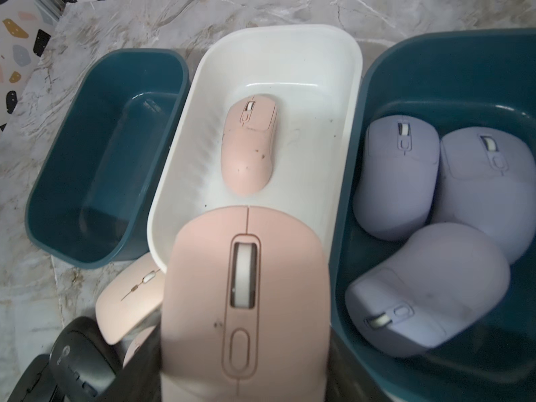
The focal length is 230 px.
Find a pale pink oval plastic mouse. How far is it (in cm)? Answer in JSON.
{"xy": [251, 120], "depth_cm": 23.7}
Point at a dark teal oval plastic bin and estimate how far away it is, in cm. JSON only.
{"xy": [94, 187], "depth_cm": 31.7}
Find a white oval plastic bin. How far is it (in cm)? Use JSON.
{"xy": [295, 63], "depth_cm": 24.0}
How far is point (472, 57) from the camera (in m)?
0.179
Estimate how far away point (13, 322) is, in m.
0.314
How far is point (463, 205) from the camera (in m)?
0.172
